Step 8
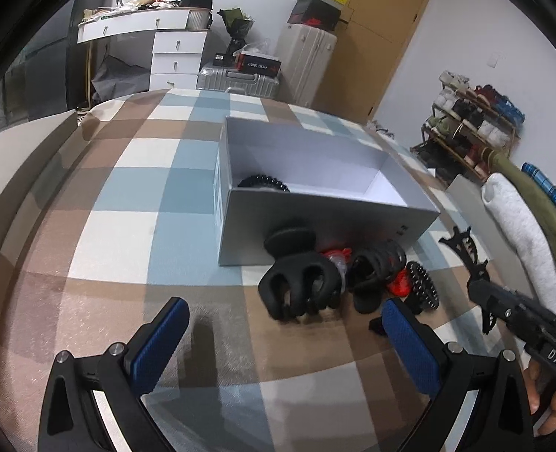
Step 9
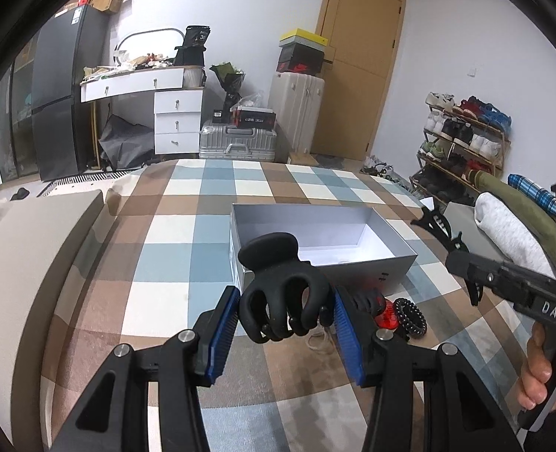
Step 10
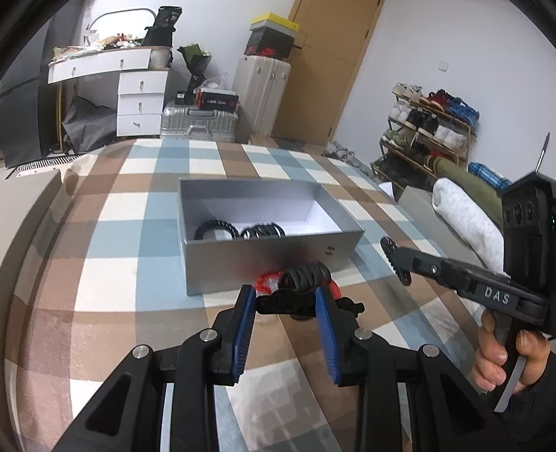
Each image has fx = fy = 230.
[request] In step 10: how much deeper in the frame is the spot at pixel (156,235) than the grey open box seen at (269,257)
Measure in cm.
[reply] approx. 3.5 cm
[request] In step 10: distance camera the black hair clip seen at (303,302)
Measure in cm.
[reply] approx. 12.3 cm
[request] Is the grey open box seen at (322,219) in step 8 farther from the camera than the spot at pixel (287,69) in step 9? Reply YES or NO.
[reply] NO
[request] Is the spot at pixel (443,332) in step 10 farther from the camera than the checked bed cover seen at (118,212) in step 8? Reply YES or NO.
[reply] YES
